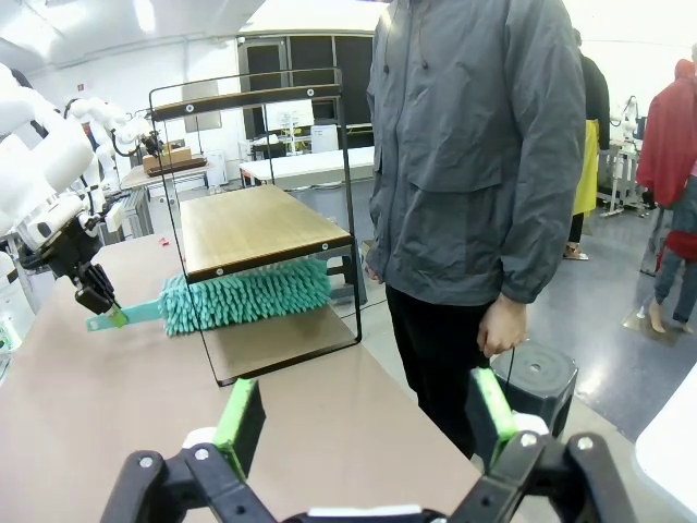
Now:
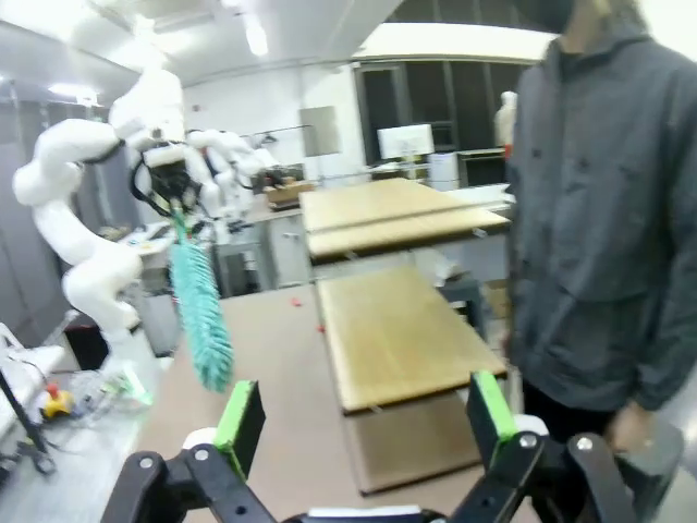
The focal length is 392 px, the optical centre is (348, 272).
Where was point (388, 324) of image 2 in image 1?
[239, 220]
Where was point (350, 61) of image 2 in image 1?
[236, 36]
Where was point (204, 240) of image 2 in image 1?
[84, 210]
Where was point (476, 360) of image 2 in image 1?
[320, 233]
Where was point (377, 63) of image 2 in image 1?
[262, 38]
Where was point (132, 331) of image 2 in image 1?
[11, 281]
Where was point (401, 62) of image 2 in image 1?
[286, 37]
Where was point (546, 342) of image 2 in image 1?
[401, 241]
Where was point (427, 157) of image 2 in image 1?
[307, 129]
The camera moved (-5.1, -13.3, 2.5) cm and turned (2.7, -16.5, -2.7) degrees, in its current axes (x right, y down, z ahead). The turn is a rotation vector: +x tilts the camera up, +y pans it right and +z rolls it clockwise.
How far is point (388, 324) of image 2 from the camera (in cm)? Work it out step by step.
Same point in image 1: (239, 220)
Lens distortion: small
With the camera's turn undone = (239, 220) rotated by (-2.7, 16.5, 2.7) degrees = (357, 238)
Shift in y = 238 - 324 = -86 px
Pixels from centre = 238 - 272 = -34 px
Depth = (focal length * move down - pixels from centre * move ahead) / shift = (392 * (-13.3) - (-34) * 2.5) / (-86) = (-5213.6 - (-85)) / (-86) = -5128.6 / (-86) = 59.6 cm
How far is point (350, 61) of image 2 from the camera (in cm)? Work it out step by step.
Same point in image 1: (236, 36)
Lens distortion: too large to triangulate
Depth ≈ 562.6 cm
